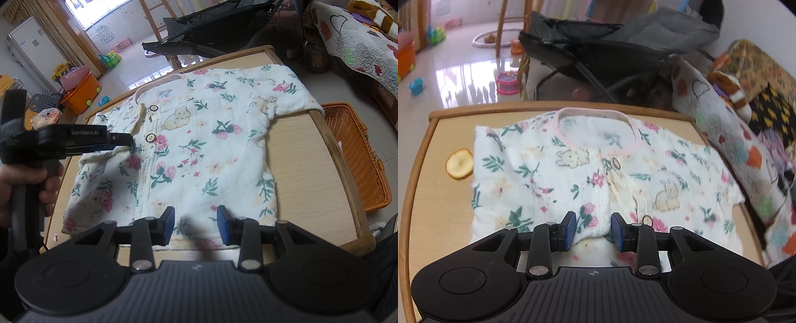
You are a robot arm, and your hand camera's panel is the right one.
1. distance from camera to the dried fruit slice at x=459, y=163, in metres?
0.165 metres
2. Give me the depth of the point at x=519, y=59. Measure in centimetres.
124.5 centimetres
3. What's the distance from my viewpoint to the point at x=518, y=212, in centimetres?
14.5 centimetres
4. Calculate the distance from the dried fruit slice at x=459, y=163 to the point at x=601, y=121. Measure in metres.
0.195 metres
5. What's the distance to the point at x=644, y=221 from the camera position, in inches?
7.0 inches
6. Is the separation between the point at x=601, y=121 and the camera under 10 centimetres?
no
